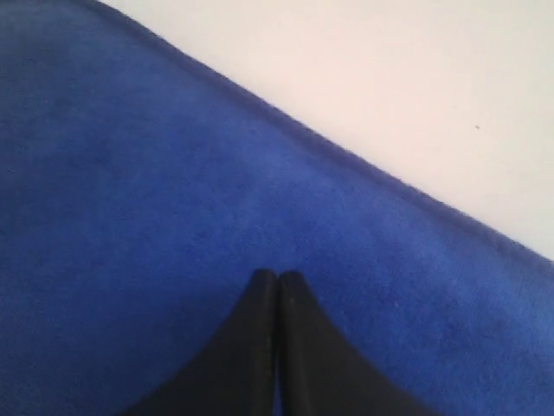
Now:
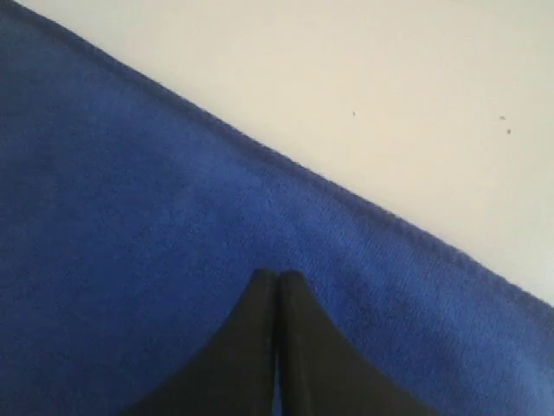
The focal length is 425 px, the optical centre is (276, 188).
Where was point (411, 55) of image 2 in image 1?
[542, 68]
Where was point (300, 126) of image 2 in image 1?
[427, 138]
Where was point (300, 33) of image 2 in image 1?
[421, 37]
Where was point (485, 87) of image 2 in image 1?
out of view
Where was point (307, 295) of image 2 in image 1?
on the gripper
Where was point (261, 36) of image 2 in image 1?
[380, 39]
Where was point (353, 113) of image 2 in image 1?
[484, 127]
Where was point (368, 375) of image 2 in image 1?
on the gripper
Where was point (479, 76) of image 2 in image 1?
out of view
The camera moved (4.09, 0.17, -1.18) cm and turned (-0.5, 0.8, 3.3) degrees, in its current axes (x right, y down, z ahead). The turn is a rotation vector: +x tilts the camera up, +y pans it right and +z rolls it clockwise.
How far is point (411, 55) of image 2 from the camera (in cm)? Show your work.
Match in image 1: (542, 68)
Lens distortion: small
Corrected for the turn = (542, 68) rotated by (0.5, -0.8, -3.3) degrees = (527, 50)
Parallax in x = 527 - 411 = 116 px
Pixels from centre = 527 - 276 = 251 px
Depth = (focal length * move right - pixels from centre * move ahead) / parallax = (425 * 4.09 - 251 * (-1.18)) / 116 = (1738.25 - (-296.18)) / 116 = 2034.43 / 116 = 17.5 cm
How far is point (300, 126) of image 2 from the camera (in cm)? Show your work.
Match in image 1: (427, 138)
Lens distortion: small
Corrected for the turn = (427, 138) rotated by (0.5, -0.8, -3.3) degrees = (417, 126)
Parallax in x = 417 - 300 = 117 px
Pixels from centre = 417 - 276 = 141 px
Depth = (focal length * move right - pixels from centre * move ahead) / parallax = (425 * 4.09 - 141 * (-1.18)) / 117 = (1738.25 - (-166.38)) / 117 = 1904.63 / 117 = 16.3 cm
